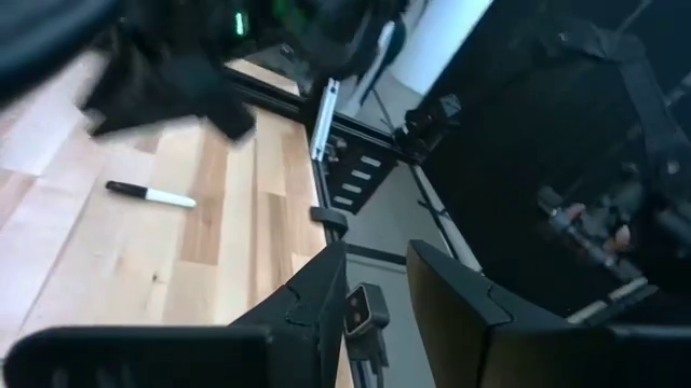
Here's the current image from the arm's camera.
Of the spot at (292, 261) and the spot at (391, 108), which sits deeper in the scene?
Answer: It's the spot at (391, 108).
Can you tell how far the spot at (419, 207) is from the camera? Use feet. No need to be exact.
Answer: 8 feet, roughly.
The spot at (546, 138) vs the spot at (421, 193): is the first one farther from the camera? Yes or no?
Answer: no
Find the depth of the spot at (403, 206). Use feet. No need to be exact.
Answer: About 8 feet.
